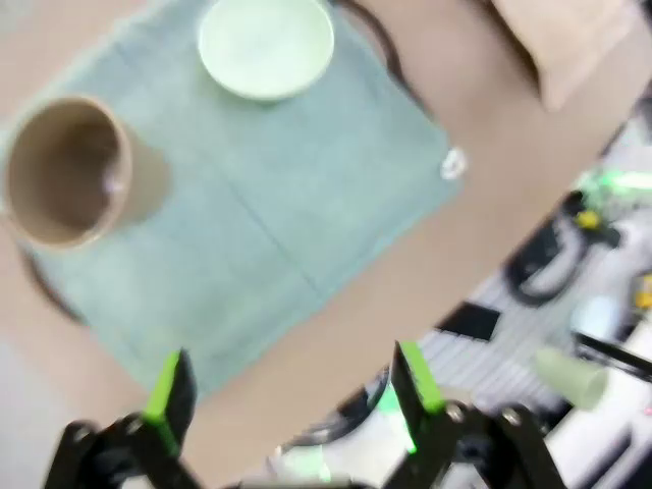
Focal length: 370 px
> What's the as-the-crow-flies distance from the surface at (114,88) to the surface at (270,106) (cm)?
15.5 cm
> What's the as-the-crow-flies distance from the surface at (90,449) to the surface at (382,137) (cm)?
34.6 cm
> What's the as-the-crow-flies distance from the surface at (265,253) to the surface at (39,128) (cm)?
22.7 cm
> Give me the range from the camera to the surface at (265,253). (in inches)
13.7 in
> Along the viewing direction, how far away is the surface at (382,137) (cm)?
35.2 cm
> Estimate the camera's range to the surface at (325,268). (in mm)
365 mm
